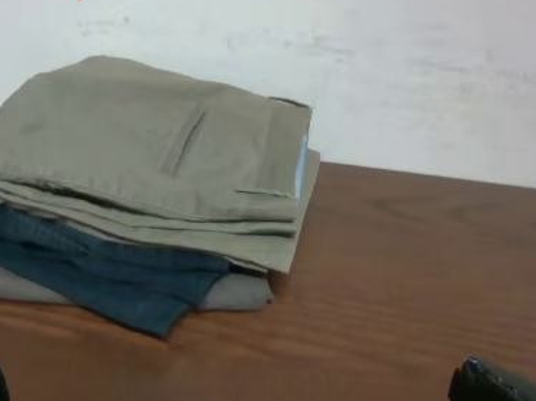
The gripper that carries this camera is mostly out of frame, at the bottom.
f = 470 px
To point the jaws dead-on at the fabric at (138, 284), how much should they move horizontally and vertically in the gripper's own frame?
Left 6.6 centimetres, down 11.8 centimetres.
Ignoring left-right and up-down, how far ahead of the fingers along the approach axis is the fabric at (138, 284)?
Approximately 20.9 centimetres.
